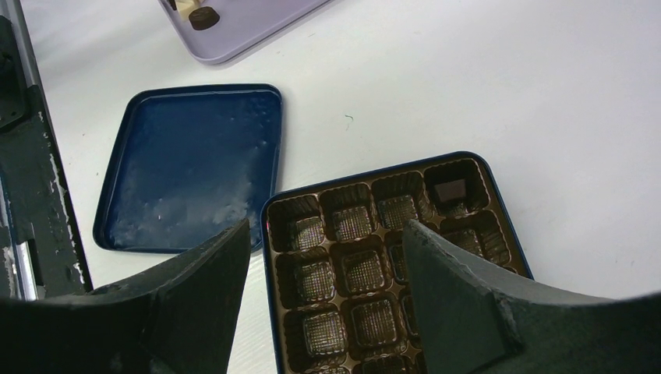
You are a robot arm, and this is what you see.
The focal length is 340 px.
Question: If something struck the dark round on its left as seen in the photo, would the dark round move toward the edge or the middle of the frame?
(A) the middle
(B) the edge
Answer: A

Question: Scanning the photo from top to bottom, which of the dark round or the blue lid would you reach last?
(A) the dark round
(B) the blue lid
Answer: B

